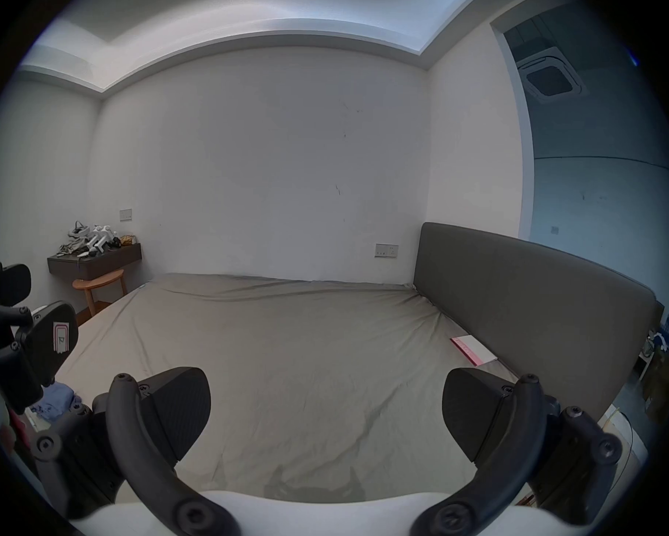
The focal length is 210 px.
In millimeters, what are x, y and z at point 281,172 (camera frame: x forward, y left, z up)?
(1270, 346, 637)

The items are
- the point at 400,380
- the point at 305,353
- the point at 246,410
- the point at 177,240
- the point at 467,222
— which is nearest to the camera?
the point at 246,410

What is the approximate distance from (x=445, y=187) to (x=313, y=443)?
58.74 inches

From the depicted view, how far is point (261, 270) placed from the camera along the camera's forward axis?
142.7 centimetres

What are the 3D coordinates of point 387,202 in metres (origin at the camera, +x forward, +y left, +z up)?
(1.407, -0.375, 0.464)

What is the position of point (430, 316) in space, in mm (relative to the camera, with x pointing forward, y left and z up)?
(1075, -541, -272)

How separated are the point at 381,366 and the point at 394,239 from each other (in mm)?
1020

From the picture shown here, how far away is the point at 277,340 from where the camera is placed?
2.566ft

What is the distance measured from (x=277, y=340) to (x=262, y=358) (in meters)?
0.122

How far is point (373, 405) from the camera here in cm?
51.1

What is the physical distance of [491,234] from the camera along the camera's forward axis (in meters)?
0.801

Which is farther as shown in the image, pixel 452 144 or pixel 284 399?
pixel 452 144

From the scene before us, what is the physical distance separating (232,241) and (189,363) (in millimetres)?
972

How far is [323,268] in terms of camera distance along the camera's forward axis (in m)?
1.481

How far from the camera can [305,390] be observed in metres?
0.551

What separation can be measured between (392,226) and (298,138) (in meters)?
0.898

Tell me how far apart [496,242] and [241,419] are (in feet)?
3.750

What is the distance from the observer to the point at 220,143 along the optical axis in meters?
1.147

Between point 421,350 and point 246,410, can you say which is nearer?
point 246,410

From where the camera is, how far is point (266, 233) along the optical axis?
53.76 inches

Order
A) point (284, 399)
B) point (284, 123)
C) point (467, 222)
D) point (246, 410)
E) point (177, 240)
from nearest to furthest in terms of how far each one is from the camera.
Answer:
point (246, 410)
point (284, 399)
point (467, 222)
point (284, 123)
point (177, 240)

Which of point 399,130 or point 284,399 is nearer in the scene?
point 284,399

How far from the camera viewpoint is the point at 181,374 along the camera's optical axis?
0.062 meters
